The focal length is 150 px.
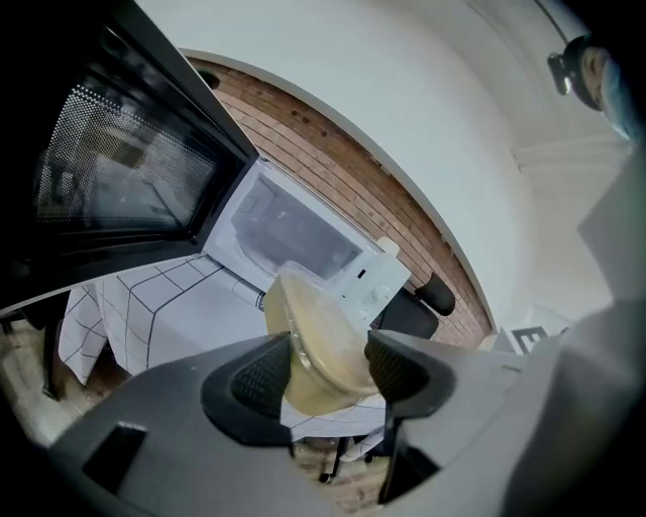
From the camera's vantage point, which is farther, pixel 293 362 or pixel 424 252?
pixel 424 252

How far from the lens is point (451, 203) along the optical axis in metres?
0.692

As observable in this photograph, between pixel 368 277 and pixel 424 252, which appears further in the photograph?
pixel 424 252

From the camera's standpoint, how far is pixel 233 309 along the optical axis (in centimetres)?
24.6

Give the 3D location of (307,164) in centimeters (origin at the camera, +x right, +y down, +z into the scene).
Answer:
(-8.5, -46.1, 67.6)

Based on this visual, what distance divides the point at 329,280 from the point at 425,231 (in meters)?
0.792

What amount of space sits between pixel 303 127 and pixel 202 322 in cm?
87.8

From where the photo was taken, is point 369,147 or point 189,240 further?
point 369,147

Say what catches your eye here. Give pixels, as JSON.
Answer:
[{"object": "container", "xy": [320, 338]}]

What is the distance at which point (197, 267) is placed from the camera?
25.5 cm

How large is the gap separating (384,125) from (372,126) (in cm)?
6.2

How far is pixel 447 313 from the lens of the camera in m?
0.790

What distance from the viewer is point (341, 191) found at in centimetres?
73.0

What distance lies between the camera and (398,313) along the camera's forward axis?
81.9 centimetres

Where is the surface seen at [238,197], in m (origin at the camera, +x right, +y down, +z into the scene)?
(-0.174, -0.122, 0.273)

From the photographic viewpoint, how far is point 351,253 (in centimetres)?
38.1

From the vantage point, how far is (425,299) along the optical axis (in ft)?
2.578

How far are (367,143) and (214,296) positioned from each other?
820 millimetres
